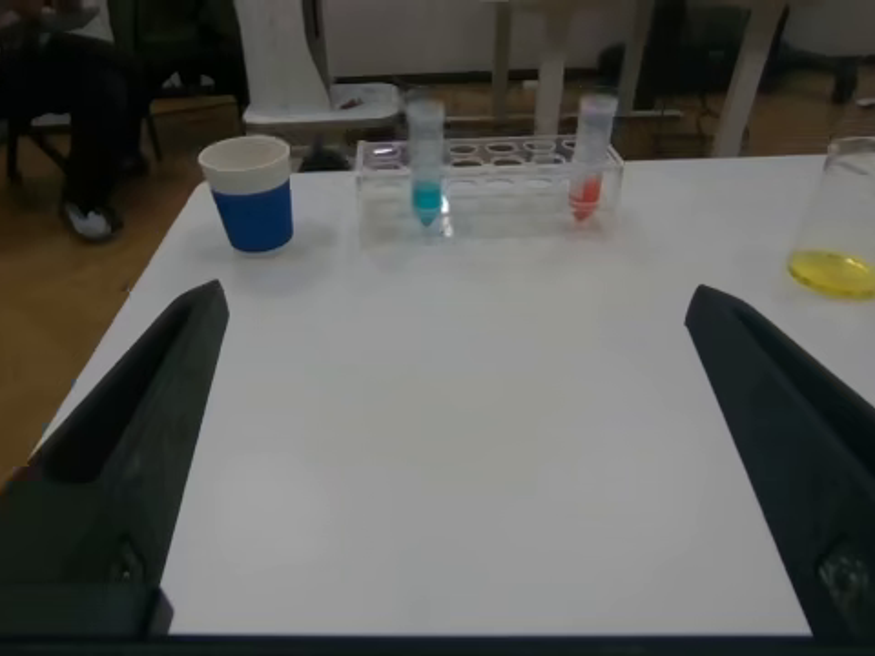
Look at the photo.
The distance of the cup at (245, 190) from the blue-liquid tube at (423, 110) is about 17 cm.
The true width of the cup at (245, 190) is 6 cm.
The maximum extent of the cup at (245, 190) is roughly 10 cm.
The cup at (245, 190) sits 49 cm from the camera.
